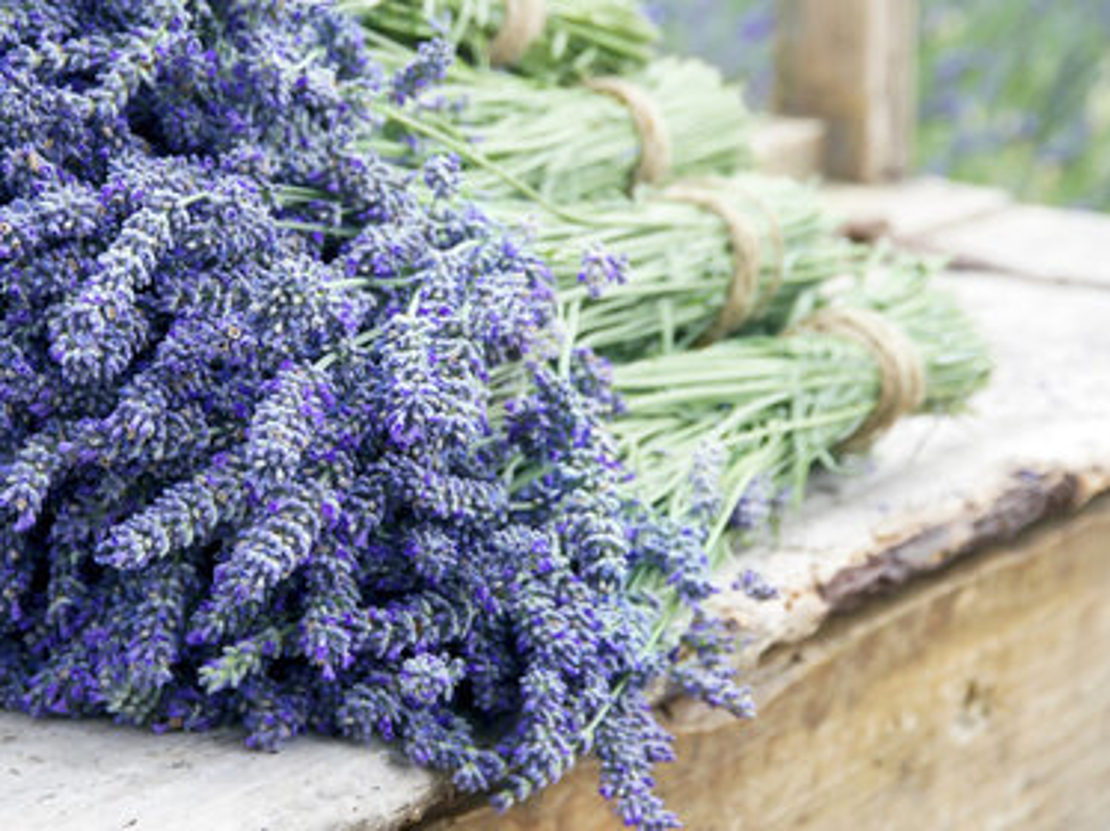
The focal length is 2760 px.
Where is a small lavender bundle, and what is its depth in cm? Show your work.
Position in the image: (568, 126)
Edges: (378, 111), (749, 138)
Size in the image = sqrt((749 - 378)^2 + (138 - 111)^2) = 372 px
Real size ≈ 14.0 cm
Depth = focal length * real size / size in the image = 2760 * 14.0 / 372 = 103.9 cm
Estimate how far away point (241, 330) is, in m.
0.81
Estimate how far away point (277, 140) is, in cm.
87.0
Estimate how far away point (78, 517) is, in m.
0.82
